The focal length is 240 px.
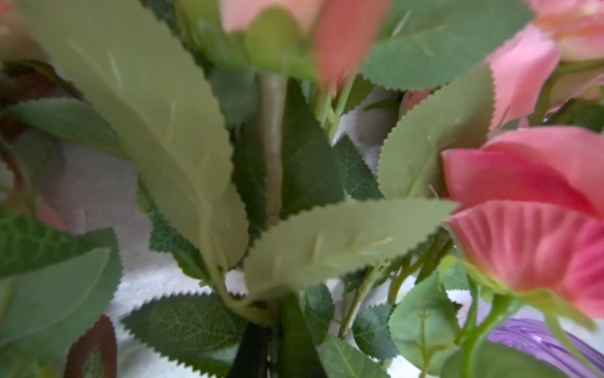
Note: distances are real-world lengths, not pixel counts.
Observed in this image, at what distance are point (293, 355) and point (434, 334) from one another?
89mm

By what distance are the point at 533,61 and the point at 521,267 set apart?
2.61 inches

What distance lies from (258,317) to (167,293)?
58 millimetres

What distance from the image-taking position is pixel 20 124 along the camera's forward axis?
0.214ft

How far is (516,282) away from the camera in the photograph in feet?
0.294

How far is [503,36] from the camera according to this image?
0.192ft

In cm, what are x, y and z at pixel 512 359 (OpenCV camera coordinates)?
(7.8, 5.9, 10.2)

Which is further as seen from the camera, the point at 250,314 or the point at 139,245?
the point at 139,245

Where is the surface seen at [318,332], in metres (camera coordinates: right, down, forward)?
(0.008, 0.070, 0.132)

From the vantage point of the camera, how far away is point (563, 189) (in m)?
0.079

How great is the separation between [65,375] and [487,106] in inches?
7.01

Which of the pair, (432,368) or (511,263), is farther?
(432,368)

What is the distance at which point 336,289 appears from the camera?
0.140 metres

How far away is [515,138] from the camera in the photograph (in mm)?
85

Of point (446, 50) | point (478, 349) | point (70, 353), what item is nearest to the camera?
point (446, 50)

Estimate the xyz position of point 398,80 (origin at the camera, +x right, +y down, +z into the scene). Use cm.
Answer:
(2.9, -3.1, 7.3)

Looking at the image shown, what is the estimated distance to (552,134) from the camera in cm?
8.2

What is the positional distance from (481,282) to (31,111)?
0.160 metres

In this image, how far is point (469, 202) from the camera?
9.3 centimetres

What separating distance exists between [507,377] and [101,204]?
0.561 ft

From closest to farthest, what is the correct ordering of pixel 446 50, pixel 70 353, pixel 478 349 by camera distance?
pixel 446 50, pixel 70 353, pixel 478 349

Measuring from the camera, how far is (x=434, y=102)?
0.096 meters

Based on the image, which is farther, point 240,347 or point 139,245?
point 139,245
